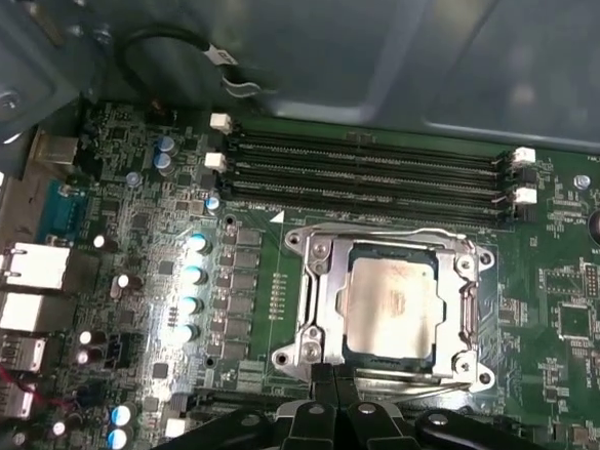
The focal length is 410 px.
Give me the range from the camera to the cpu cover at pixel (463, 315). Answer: 7.3 in
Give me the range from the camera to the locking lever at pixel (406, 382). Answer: 7.2 in
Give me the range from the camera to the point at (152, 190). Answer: 7.9 in
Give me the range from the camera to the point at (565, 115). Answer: 7.3 in
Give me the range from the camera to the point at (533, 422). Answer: 7.2 in
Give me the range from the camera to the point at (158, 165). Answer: 7.6 in
